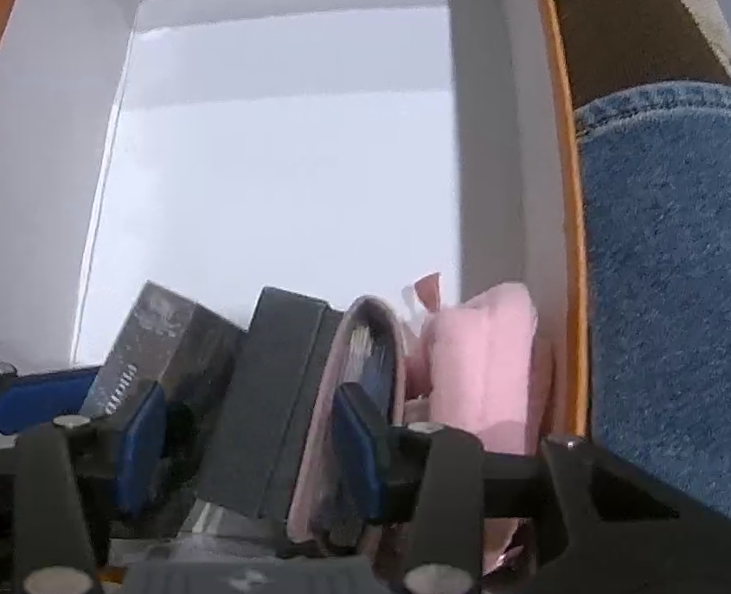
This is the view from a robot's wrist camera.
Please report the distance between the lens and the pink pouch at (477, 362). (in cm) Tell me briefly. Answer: The depth of the pink pouch at (477, 362) is 15.6 cm.
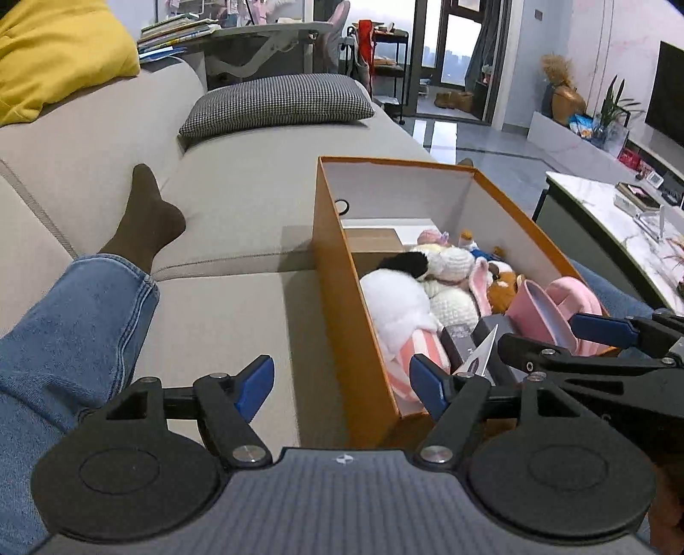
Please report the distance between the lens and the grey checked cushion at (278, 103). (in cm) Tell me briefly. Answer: The depth of the grey checked cushion at (278, 103) is 75.9 cm.
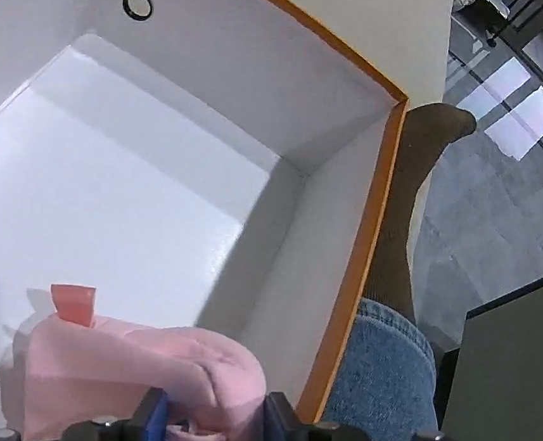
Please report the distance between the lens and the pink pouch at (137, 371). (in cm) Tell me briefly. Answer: The depth of the pink pouch at (137, 371) is 13.1 cm.
